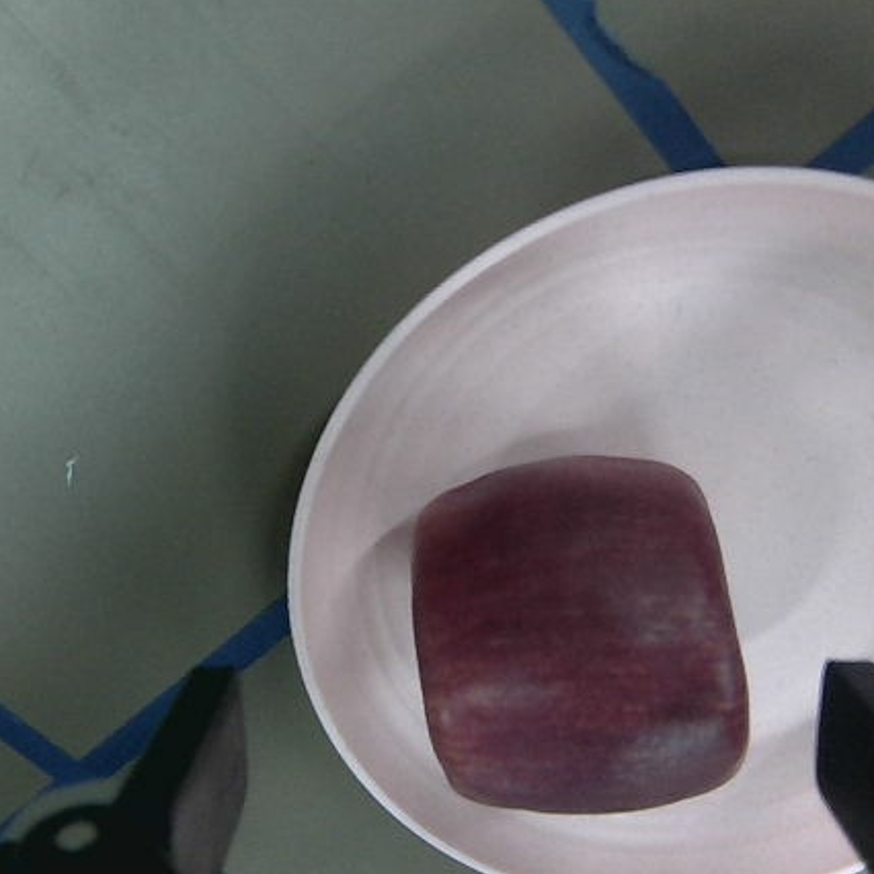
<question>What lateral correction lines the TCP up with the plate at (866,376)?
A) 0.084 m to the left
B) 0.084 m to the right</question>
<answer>B) 0.084 m to the right</answer>
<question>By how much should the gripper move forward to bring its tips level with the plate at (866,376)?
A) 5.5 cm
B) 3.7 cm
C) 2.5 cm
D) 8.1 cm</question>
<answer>D) 8.1 cm</answer>
